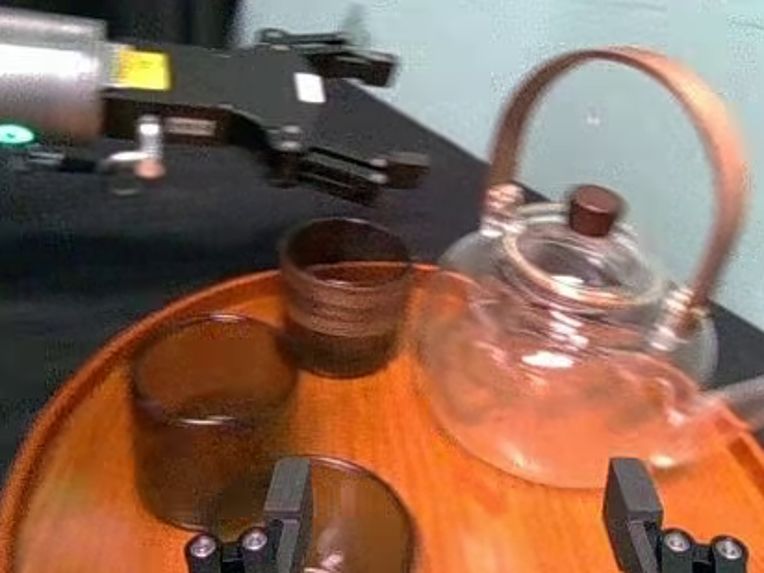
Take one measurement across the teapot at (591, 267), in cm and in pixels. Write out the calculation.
Real span ≈ 14.7 cm
Opposite edges: (417, 310), (736, 232)
Span in pixels = √((736 − 417)² + (310 − 232)²) = 328 px
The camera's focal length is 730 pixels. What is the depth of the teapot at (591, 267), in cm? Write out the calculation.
Distance from the camera = focal length × real span ÷ span in pixels = 730 × 14.7 ÷ 328 = 32.7 cm
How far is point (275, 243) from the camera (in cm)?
49.4
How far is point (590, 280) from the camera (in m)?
0.316
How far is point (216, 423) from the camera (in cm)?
25.8
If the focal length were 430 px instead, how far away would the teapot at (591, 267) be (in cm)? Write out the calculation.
Distance from the camera = focal length × real span ÷ span in pixels = 430 × 14.7 ÷ 328 = 19.3 cm
